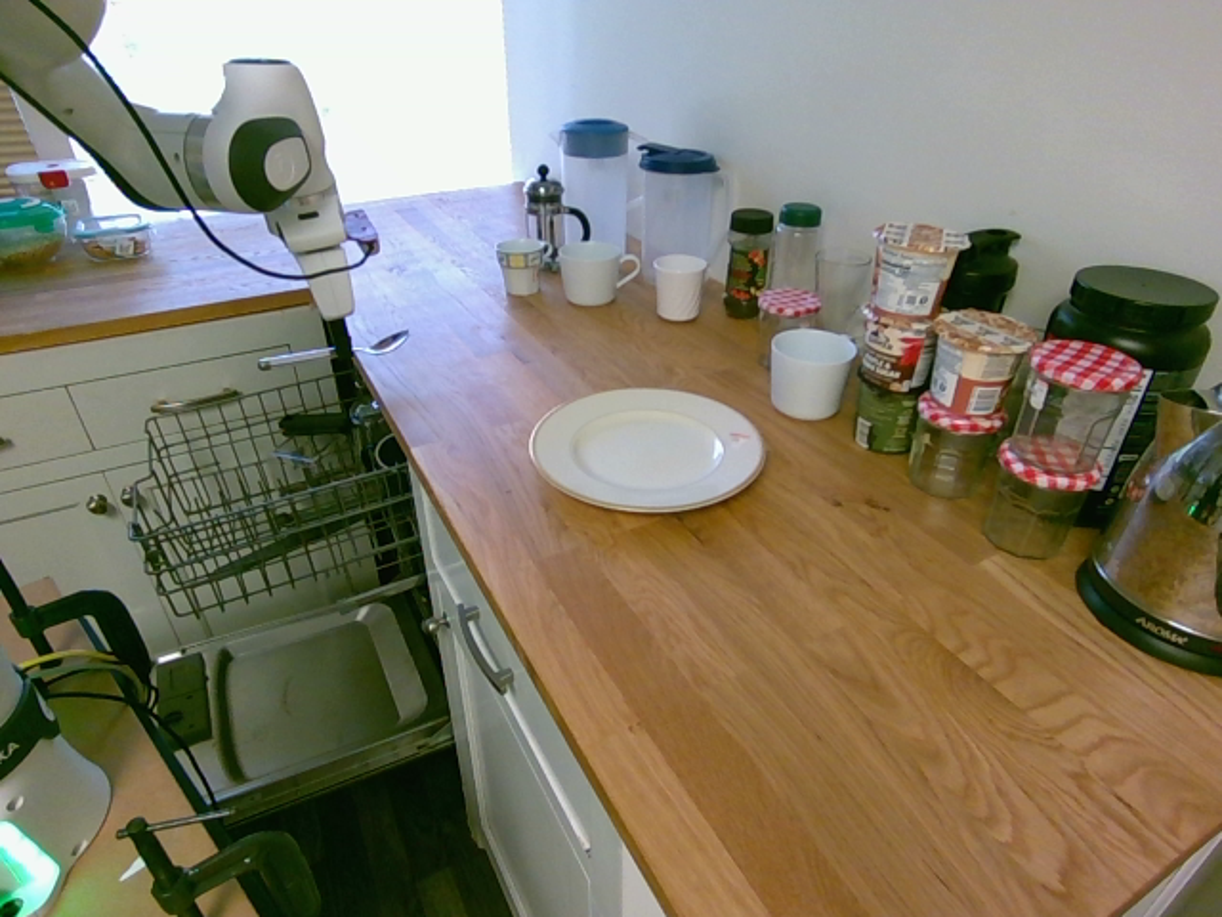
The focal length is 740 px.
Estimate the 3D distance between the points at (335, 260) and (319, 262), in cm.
1.6
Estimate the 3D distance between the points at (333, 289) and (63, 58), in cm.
31.7
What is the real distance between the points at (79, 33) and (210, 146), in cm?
16.7
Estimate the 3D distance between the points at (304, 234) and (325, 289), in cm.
6.1
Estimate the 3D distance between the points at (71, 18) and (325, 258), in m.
0.318
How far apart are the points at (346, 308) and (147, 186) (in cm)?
21.5
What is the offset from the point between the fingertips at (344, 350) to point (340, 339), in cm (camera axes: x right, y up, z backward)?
0.4, 1.1, 2.5
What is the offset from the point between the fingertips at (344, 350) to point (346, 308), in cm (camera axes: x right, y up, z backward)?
5.1, 2.8, 13.4
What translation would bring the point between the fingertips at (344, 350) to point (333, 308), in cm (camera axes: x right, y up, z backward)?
3.8, 2.7, 14.1
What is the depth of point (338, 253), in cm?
81.8
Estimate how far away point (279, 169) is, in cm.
72.9
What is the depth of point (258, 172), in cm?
70.7
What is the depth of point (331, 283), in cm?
82.1
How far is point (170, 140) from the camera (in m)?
0.700
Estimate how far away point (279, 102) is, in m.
0.744
